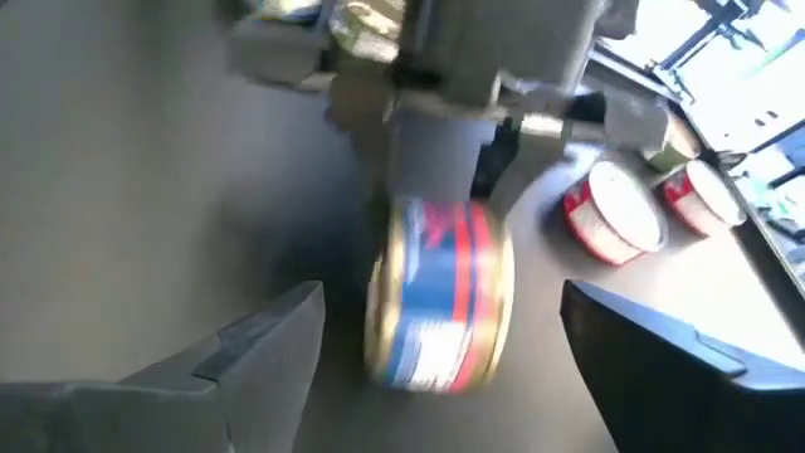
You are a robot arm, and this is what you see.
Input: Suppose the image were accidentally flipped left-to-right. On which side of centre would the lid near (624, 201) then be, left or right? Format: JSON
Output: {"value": "left"}
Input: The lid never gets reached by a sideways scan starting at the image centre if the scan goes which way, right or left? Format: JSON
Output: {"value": "left"}
